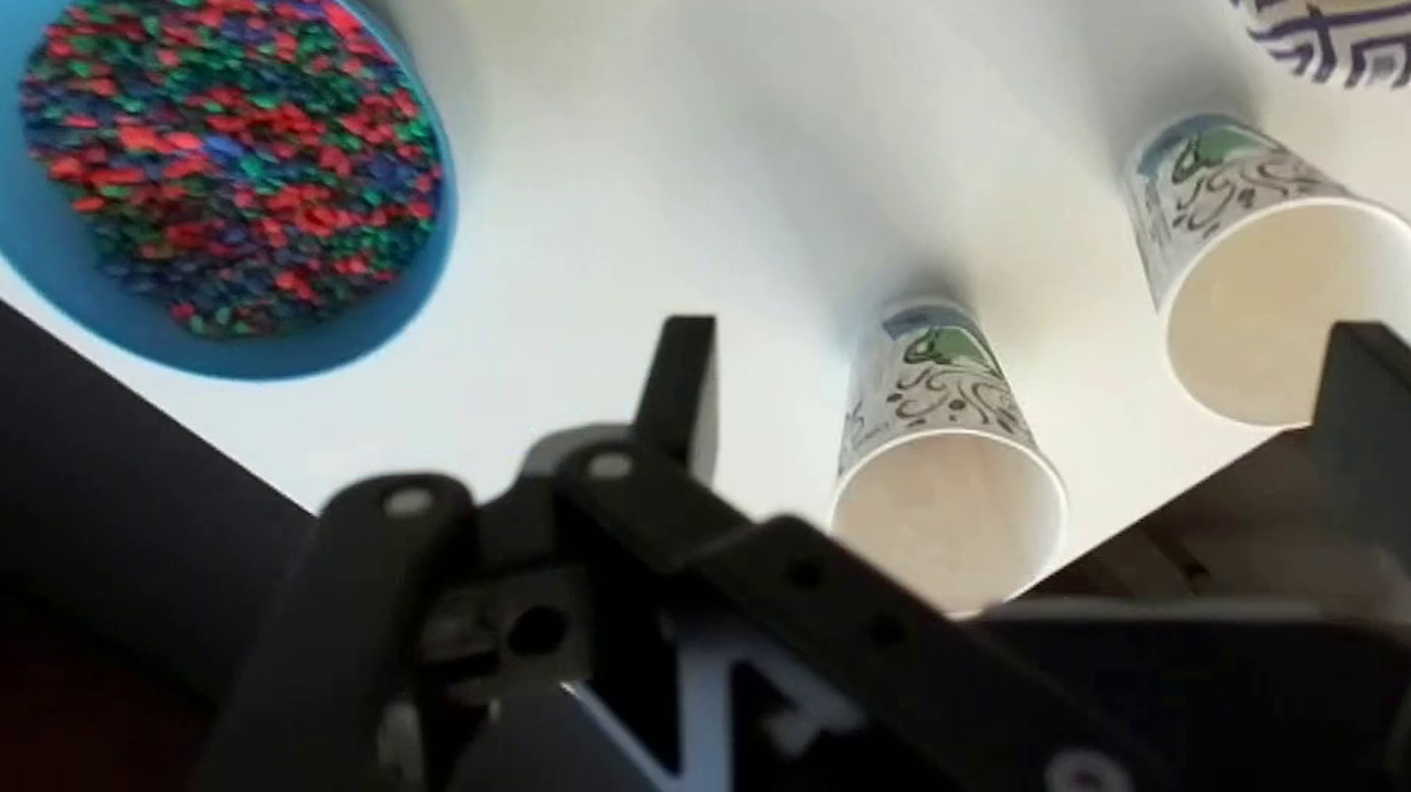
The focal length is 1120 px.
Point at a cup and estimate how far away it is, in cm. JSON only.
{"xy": [948, 507], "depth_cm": 41.3}
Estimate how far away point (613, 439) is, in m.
0.121
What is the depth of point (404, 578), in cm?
9.7
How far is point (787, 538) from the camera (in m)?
0.096
